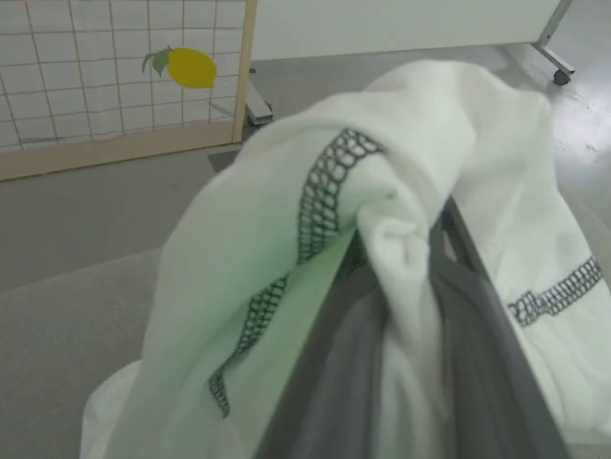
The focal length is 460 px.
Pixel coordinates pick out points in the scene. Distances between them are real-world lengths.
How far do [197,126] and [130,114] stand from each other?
12.4 cm

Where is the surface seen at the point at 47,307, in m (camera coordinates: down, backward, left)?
(0.053, -0.366, 0.180)

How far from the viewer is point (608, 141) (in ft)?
4.585

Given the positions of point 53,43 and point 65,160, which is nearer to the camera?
point 53,43

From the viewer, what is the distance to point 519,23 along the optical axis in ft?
4.637

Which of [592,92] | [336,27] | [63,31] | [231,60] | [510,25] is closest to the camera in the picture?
[63,31]

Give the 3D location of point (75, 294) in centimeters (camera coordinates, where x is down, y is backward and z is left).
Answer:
(4.6, -37.5, 16.6)

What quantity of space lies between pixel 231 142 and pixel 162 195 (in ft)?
0.611

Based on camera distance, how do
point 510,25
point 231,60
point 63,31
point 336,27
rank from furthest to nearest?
point 510,25 → point 336,27 → point 231,60 → point 63,31

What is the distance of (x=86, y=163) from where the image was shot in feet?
2.902

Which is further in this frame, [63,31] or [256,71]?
[256,71]

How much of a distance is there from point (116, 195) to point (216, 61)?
296 mm

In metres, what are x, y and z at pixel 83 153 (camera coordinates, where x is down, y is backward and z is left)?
(-0.137, -0.864, 0.383)

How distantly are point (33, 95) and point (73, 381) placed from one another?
563 millimetres

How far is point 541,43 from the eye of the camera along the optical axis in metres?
1.556

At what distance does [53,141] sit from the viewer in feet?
2.686

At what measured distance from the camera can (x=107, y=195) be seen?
870mm

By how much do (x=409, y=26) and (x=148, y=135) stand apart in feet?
2.527

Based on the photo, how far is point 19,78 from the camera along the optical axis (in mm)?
706

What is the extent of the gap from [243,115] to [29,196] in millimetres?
387

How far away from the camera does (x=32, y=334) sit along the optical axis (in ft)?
1.156

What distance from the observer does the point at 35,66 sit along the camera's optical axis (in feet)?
2.298

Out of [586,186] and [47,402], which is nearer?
[47,402]
